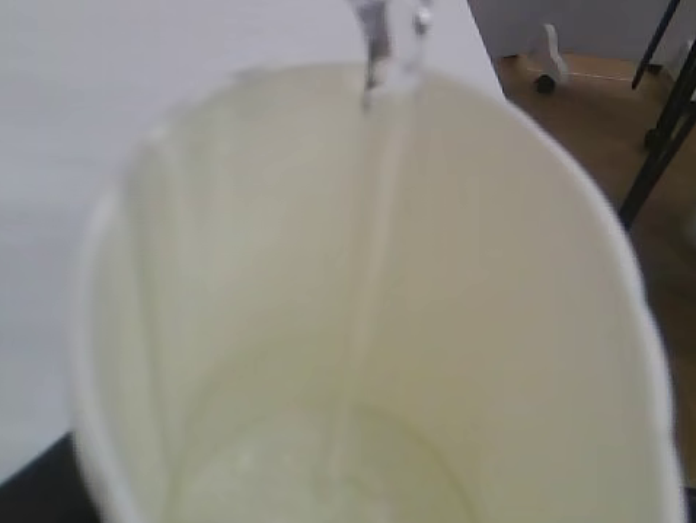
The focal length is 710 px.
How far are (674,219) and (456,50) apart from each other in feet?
4.32

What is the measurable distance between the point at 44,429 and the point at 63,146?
144mm

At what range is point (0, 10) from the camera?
15.24 inches

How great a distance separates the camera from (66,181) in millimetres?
297

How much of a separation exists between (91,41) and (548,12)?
170.0cm

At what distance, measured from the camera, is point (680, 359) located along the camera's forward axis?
129.5cm

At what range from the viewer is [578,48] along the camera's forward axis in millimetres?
1942

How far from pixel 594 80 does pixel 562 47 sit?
125mm

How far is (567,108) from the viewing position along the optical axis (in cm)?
182.6

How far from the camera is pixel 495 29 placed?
73.83 inches

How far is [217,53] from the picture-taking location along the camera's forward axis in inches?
15.41

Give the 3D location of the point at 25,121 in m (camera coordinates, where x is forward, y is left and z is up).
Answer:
(0.321, 0.148, 0.064)

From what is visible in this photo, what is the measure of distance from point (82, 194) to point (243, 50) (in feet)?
0.49

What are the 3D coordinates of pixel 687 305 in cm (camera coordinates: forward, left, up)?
(140.1, -64.1, -8.1)

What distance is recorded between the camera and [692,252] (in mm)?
1513

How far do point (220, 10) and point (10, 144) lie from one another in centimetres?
17.3

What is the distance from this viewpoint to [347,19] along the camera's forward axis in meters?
0.45

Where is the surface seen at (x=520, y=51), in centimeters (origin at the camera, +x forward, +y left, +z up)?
(193.2, -46.5, 56.6)
